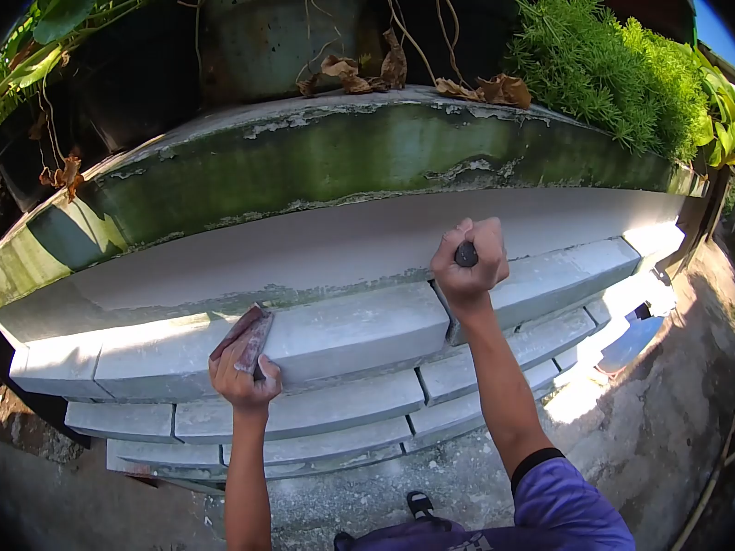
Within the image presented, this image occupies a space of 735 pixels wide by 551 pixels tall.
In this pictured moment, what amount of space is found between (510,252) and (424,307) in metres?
0.210

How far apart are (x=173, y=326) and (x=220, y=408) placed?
286mm

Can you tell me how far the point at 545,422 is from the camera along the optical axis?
135.2 centimetres

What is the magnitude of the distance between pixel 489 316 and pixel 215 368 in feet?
1.173

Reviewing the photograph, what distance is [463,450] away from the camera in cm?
128.4

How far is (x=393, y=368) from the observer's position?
593 millimetres

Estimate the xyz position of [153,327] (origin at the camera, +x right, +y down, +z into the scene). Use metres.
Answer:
(-0.354, 0.085, 0.362)

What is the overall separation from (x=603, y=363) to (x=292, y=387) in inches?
79.95

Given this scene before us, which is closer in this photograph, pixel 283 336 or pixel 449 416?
pixel 283 336

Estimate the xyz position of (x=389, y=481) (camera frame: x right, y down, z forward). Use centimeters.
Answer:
(11.5, 108.0, 119.1)

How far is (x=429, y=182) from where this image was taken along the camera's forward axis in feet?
0.707

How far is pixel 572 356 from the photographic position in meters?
0.872

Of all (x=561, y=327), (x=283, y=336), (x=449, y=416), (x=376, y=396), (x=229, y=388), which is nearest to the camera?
(x=229, y=388)

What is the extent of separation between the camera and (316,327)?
37.5cm

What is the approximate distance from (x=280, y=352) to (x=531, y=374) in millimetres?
892

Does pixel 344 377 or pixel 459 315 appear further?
pixel 344 377

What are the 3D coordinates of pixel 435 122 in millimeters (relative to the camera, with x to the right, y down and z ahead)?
(50, -112, 181)

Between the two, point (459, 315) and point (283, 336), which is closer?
point (459, 315)

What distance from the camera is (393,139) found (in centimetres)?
18.5

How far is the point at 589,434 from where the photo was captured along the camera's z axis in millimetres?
1160

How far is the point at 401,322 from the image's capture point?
0.374 metres

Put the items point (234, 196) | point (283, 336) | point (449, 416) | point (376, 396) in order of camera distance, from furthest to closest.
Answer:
point (449, 416) → point (376, 396) → point (283, 336) → point (234, 196)

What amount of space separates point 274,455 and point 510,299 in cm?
74.9
